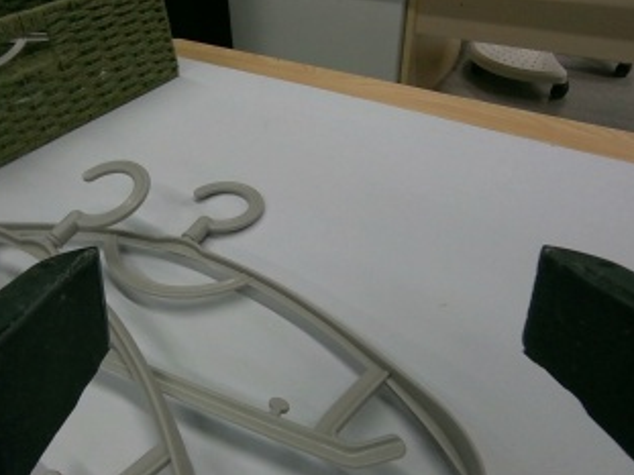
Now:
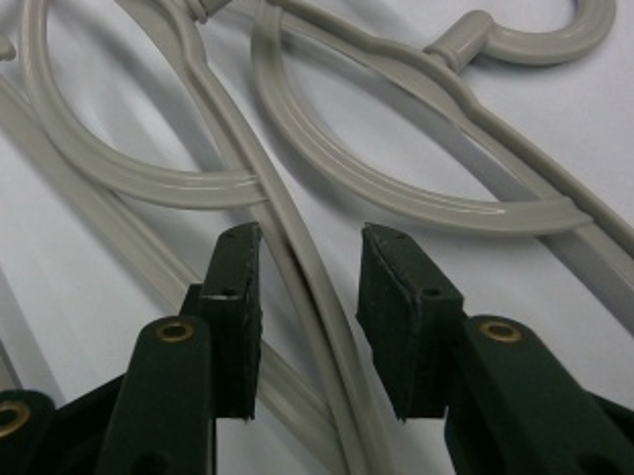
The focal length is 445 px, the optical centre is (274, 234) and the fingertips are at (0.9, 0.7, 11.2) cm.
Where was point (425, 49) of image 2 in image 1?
[181, 235]
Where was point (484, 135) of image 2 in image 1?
[210, 261]
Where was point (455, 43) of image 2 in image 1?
[193, 230]
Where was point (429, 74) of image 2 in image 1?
[184, 244]
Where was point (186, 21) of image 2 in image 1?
[52, 248]
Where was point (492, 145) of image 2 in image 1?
[215, 264]
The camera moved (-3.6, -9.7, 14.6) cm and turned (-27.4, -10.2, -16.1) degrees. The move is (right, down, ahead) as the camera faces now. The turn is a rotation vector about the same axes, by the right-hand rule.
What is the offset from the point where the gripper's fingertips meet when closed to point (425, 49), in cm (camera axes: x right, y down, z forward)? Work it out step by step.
In image 1: (181, 235)
Lens distortion: small
Corrected for the turn = (181, 235) rotated by (27.4, 10.2, 16.1) degrees = (291, -9)
Parallax in x = 291 - 425 = -134 px
Pixels from centre = 291 - 274 = 17 px
Depth = (focal length * move right - pixels from centre * move ahead) / parallax = (445 * (-3.6) - 17 * 14.6) / (-134) = (-1602 - 248.2) / (-134) = -1850.2 / (-134) = 13.8 cm
Right of the camera = (x - centre x) * depth / focal length = (425 - 274) * 13.8 / 445 = 4.7 cm
Down from the camera = (y - centre y) * depth / focal length = (49 - 234) * 13.8 / 445 = -5.7 cm
Offset = (right, down, depth) - fingertips = (4.7, -5.7, 13.8) - (0.9, 0.7, 11.2) = (3.8, -6.4, 2.6) cm
Would closing now pinch that exact spot? no
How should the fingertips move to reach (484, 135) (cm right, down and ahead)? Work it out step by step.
In image 1: (210, 261)
Lens distortion: small
Corrected for the turn = (210, 261) rotated by (27.4, 10.2, 16.1) degrees = (315, 30)
Parallax in x = 315 - 484 = -169 px
Pixels from centre = 315 - 274 = 41 px
Depth = (focal length * move right - pixels from centre * move ahead) / parallax = (445 * (-3.6) - 41 * 14.6) / (-169) = (-1602 - 598.6) / (-169) = -2200.6 / (-169) = 13.0 cm
Right of the camera = (x - centre x) * depth / focal length = (484 - 274) * 13.0 / 445 = 6.1 cm
Down from the camera = (y - centre y) * depth / focal length = (135 - 234) * 13.0 / 445 = -2.9 cm
Offset = (right, down, depth) - fingertips = (6.1, -2.9, 13.0) - (0.9, 0.7, 11.2) = (5.2, -3.6, 1.8) cm
Would closing now pinch that exact spot? no
